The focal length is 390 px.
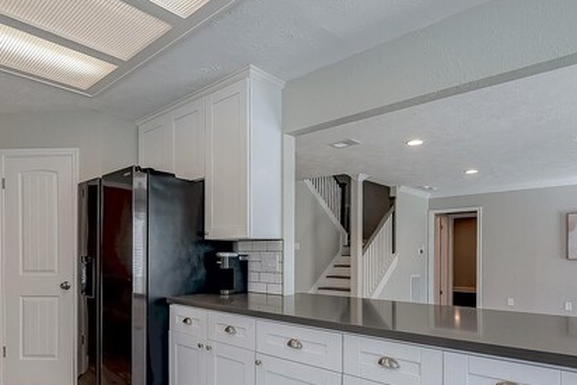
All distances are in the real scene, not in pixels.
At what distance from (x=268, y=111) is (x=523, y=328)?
197cm

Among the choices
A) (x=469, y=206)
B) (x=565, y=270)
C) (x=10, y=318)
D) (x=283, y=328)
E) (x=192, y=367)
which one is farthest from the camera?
(x=469, y=206)

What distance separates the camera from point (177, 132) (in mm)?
3246

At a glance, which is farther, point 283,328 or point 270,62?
point 270,62

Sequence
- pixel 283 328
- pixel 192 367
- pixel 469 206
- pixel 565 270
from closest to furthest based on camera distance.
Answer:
1. pixel 283 328
2. pixel 192 367
3. pixel 565 270
4. pixel 469 206

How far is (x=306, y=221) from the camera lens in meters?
6.45

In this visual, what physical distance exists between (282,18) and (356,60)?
1.85 ft

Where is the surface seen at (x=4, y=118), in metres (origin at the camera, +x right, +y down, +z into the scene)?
(-2.57, -0.66, 3.52)

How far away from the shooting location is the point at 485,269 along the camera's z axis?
681 cm

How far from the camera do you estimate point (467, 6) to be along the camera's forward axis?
1.97m

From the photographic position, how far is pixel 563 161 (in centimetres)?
487

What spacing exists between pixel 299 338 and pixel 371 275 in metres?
4.22

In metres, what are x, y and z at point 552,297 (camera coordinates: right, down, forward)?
(4.09, 1.65, 6.10)

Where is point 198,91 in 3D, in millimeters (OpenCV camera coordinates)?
(-690, -749, 3011)

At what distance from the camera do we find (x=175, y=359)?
8.42 feet

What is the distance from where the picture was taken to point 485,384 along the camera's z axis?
1388mm

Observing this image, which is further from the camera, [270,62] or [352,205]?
[352,205]

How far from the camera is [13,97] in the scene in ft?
10.3

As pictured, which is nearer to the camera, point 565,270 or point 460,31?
point 460,31

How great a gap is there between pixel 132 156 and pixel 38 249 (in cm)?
117

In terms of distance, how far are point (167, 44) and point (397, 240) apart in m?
5.18

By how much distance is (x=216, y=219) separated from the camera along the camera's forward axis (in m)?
2.81

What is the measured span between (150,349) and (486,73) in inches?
99.4
